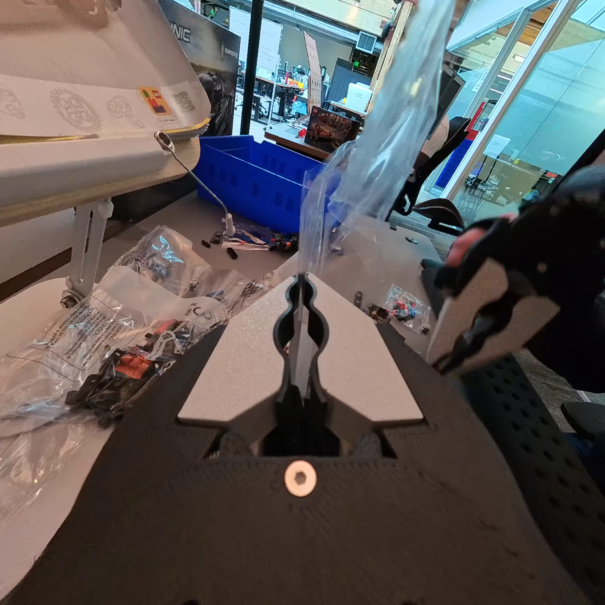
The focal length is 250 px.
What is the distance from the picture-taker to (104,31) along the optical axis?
0.486 ft

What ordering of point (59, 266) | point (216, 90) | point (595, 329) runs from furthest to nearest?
1. point (216, 90)
2. point (595, 329)
3. point (59, 266)

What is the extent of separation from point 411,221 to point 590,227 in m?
2.046

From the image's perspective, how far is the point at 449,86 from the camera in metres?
1.413

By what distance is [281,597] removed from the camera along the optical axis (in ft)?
0.120

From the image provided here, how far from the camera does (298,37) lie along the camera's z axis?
4797mm

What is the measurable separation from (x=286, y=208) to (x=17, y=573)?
18.05 inches

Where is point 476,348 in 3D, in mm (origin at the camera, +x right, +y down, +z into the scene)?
(142, 37, 206)

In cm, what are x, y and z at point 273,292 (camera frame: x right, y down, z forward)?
(-1.3, -0.5, 11.4)

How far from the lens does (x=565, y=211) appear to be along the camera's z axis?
18.5 cm

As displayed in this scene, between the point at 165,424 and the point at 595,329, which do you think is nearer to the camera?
the point at 165,424

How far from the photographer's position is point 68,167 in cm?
11.0

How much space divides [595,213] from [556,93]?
15.028ft

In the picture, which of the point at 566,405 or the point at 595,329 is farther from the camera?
the point at 566,405

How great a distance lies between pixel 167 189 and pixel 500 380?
1.927 feet

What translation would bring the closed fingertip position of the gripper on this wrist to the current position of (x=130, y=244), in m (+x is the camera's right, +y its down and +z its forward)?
(-0.239, -0.065, 0.201)

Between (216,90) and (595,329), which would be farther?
(216,90)

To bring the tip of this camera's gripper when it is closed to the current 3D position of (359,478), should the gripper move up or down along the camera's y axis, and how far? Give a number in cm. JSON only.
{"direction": "down", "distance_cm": 5.0}

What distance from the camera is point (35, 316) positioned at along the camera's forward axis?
0.235 meters

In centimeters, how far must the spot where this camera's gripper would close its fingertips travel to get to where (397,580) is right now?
12.8

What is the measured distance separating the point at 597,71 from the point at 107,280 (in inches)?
187.23

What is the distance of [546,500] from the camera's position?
21.6 centimetres

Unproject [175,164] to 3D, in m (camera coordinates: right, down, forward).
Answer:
(-0.095, -0.103, 0.189)

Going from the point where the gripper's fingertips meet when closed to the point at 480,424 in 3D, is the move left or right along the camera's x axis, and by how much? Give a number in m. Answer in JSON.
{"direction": "right", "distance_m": 0.044}

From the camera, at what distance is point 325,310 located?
102mm

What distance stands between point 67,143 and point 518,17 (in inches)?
235.40

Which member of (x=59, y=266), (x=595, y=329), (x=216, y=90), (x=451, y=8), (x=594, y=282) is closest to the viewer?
(x=451, y=8)
